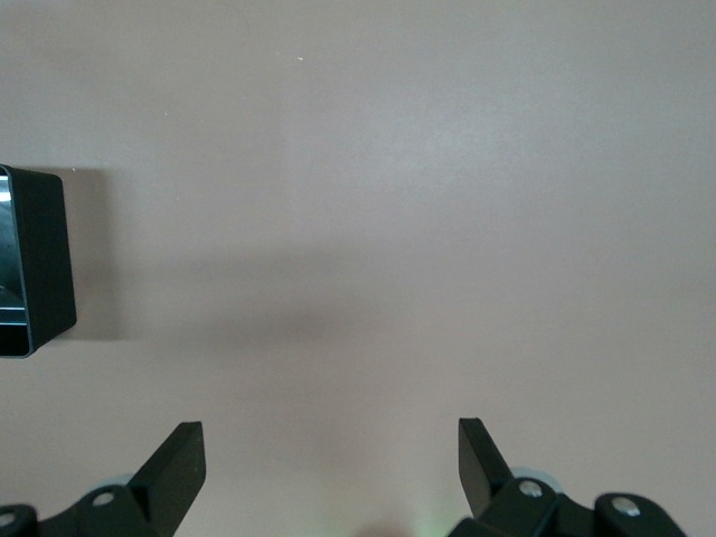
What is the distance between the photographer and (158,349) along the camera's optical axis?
65.1 cm

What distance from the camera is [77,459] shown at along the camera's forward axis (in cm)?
68.7

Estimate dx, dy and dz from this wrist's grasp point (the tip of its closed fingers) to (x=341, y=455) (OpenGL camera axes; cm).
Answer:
(-1.9, -23.1, -51.1)

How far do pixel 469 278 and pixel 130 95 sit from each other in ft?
1.748

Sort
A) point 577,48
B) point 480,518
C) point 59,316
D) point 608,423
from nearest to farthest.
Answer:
1. point 480,518
2. point 577,48
3. point 59,316
4. point 608,423

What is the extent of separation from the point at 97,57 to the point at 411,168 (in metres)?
0.448

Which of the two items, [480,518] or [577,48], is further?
[577,48]

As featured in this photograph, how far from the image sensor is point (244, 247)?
0.620 metres

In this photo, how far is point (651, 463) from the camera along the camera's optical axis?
66.5cm

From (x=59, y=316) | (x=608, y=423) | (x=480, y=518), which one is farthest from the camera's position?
(x=608, y=423)

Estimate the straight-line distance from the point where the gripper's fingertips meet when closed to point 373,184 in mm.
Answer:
472

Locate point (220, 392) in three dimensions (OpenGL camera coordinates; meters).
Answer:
(-0.214, -0.187, -0.661)

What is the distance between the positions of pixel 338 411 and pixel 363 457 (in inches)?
3.40

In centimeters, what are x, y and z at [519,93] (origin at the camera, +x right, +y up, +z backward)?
(21.2, 23.6, -57.3)

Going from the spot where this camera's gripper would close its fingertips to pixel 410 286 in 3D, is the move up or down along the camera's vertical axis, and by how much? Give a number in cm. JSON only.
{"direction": "up", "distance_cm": 3.6}

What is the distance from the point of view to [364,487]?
0.684 m

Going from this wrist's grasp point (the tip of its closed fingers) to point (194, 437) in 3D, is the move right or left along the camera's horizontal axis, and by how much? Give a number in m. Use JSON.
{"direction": "left", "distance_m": 0.043}

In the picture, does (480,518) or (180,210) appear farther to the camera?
(180,210)

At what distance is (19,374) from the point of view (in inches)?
26.09

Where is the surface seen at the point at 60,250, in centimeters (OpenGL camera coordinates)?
(-42.2, 2.9, -60.3)

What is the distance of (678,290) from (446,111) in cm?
42.0

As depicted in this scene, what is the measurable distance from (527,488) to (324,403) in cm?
58.4

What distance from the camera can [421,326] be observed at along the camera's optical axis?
634 mm

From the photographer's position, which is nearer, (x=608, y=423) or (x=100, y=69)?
(x=100, y=69)

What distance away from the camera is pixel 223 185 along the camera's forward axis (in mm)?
605

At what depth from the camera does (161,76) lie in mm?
580

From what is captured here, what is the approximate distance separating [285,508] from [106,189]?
1.837 feet
